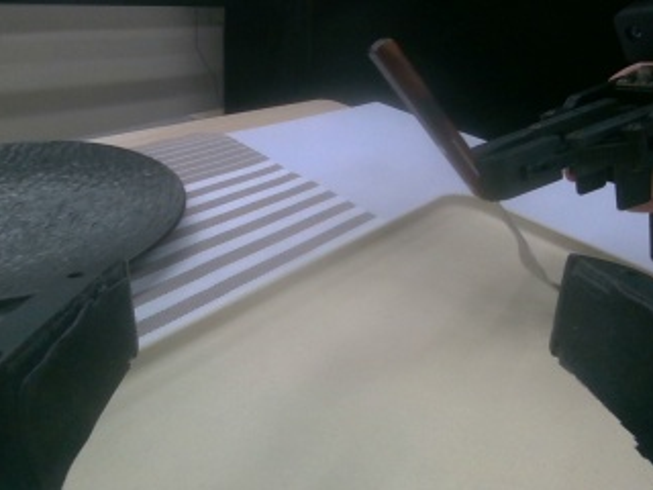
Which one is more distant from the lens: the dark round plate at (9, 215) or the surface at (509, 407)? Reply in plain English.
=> Given the dark round plate at (9, 215) and the surface at (509, 407), the farther one from the lens is the dark round plate at (9, 215).
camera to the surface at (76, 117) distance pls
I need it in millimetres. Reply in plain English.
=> The depth of the surface at (76, 117) is 1404 millimetres.
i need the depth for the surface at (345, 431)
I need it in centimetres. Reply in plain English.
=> The surface at (345, 431) has a depth from the camera of 20.3 centimetres.
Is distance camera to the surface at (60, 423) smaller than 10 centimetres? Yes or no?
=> Yes
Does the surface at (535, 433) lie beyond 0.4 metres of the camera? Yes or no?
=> No
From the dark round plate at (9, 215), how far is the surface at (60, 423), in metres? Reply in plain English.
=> In the real scene, the dark round plate at (9, 215) and the surface at (60, 423) are separated by 0.296 metres, point to point.
